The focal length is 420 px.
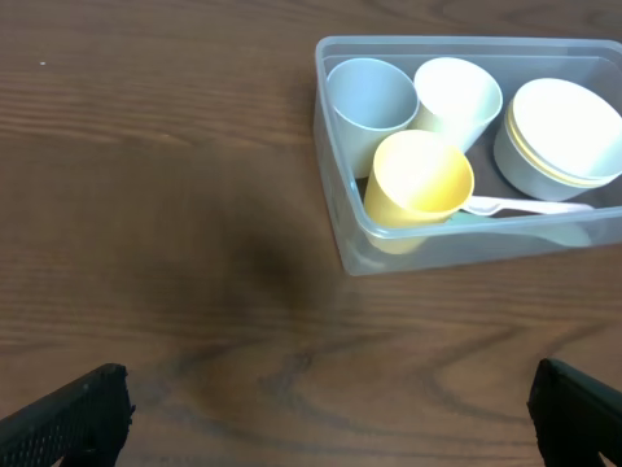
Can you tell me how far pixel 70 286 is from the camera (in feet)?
1.047

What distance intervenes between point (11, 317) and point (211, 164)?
19.4 centimetres

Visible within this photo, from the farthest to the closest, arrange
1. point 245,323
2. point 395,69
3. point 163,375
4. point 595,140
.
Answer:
1. point 595,140
2. point 395,69
3. point 245,323
4. point 163,375

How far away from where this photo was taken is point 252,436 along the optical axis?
288 millimetres

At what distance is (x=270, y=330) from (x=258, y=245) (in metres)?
0.072

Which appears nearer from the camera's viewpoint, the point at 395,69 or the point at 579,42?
the point at 395,69

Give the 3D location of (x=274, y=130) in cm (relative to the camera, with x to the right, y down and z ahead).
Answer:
(-3.6, -10.1, 41.5)

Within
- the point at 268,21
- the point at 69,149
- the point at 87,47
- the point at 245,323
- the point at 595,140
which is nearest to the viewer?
the point at 245,323

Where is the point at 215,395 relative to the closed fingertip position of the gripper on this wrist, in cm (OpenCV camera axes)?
(-6.9, 8.0, 20.2)

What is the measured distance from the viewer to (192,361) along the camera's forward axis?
0.305 m

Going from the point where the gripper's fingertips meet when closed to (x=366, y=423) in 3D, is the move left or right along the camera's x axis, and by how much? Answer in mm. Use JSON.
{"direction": "right", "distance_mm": 38}

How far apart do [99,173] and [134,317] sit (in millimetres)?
136

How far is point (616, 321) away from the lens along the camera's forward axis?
1.202ft

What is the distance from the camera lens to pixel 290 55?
468 mm

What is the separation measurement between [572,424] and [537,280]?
1.096ft

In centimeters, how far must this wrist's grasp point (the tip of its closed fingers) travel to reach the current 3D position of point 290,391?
22.5

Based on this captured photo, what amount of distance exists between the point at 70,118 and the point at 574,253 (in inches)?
19.27

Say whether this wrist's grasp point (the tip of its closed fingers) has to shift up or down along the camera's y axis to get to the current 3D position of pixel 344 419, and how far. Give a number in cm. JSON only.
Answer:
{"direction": "down", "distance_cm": 9.9}

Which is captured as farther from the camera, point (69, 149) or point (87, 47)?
point (87, 47)

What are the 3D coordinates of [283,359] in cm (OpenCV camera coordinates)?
(-2.1, 9.4, 31.4)

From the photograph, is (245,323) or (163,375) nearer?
(163,375)

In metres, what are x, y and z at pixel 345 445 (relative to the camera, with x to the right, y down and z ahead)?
(0.024, 0.148, 0.292)

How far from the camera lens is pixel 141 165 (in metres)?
0.377

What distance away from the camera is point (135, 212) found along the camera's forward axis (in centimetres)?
35.5

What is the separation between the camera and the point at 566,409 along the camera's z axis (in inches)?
3.16

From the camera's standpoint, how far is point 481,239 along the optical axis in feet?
0.976

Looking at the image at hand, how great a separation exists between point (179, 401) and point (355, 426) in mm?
125
